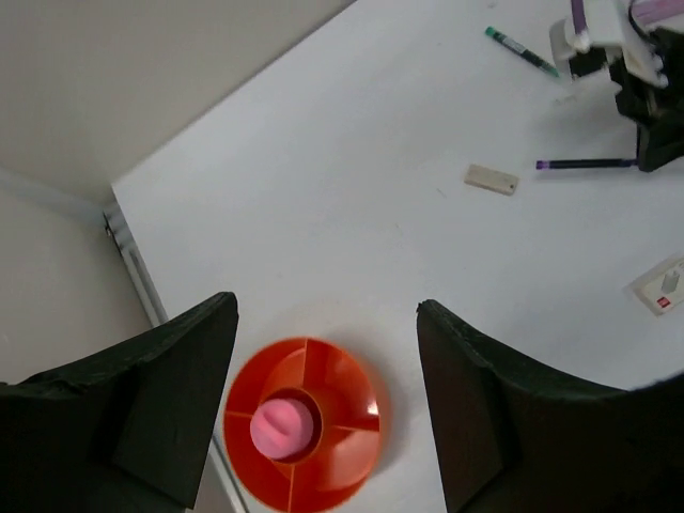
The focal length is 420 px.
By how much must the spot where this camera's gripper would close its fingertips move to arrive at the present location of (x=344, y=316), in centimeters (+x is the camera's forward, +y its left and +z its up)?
(32.9, -0.9, -4.8)

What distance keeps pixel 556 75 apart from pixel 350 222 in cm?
29.5

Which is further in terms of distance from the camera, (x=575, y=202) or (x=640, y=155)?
(x=575, y=202)

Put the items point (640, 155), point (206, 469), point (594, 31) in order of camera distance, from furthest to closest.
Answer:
1. point (206, 469)
2. point (640, 155)
3. point (594, 31)

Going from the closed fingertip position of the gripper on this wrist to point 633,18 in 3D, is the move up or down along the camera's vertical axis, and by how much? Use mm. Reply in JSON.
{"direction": "up", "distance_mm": 193}

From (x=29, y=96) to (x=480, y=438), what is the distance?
1.922ft

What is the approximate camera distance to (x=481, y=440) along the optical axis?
80mm

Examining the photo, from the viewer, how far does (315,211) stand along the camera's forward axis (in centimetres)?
52.4

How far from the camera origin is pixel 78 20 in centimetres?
43.5

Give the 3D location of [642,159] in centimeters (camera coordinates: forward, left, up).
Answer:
(38.1, -27.6, 9.2)

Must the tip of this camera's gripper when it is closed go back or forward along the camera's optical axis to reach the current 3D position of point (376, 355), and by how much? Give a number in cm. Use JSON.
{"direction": "forward", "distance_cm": 30.9}

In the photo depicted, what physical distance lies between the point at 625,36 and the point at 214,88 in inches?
19.36

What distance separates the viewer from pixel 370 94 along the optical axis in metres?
0.549

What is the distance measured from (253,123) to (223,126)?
0.155 ft

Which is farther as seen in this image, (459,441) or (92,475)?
(459,441)

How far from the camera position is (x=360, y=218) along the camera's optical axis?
1.658 ft

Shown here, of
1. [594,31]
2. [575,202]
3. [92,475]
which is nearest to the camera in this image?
[92,475]

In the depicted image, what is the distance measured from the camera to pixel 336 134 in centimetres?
54.6

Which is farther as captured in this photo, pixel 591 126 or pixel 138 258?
pixel 138 258

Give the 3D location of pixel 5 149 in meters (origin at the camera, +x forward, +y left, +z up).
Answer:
(0.503, 0.407, 0.135)

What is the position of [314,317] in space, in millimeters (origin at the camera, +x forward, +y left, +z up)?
(488, 32, -67)

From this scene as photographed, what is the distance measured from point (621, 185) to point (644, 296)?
0.122m

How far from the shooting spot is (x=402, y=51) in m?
0.554

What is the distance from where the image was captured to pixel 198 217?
56.9cm

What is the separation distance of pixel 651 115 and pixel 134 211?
1.997 ft

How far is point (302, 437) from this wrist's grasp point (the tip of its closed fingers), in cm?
20.5

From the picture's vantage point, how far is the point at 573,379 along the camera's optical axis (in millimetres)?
79
